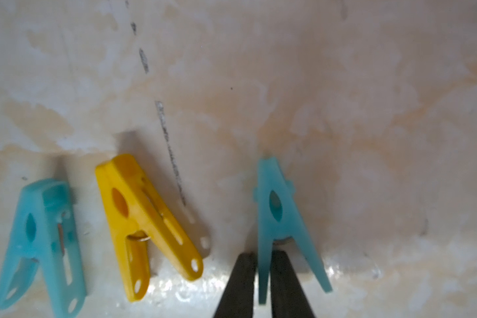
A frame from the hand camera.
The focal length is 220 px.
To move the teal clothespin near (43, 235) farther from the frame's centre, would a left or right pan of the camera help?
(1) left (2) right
2
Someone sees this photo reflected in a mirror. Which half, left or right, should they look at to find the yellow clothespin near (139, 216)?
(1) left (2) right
2
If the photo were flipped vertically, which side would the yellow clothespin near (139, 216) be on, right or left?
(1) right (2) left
2
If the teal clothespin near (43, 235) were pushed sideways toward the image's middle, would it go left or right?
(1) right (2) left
1
